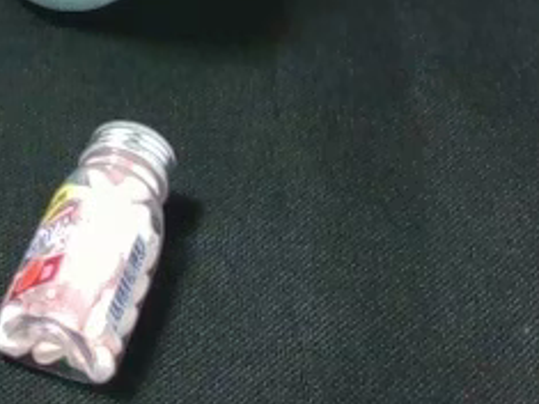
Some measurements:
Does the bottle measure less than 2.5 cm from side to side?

no

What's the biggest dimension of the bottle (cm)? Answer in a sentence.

The maximum extent of the bottle is roughly 8.7 cm.

